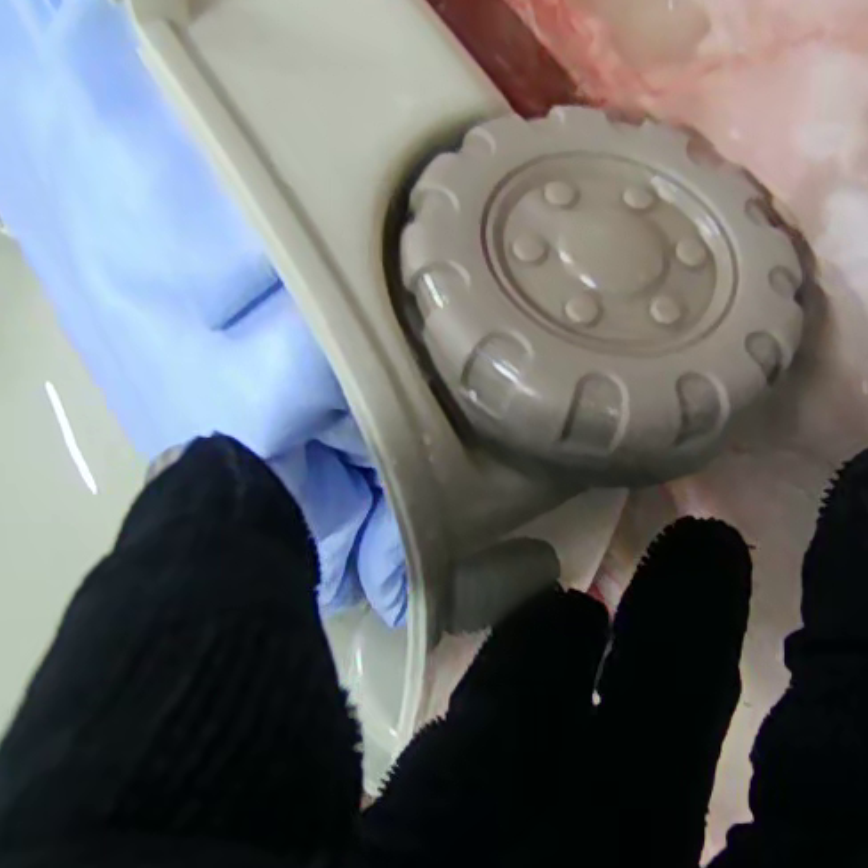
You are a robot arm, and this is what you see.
Input: Planning a pinch grasp on the wheel: how wide is it? Use a full sentence.
Output: The wheel has a width of 51 mm.
Input: What's the distance from my viewpoint to the wheel? Use a full sentence.
Output: The distance between the camera and the wheel comes out to 127 mm.
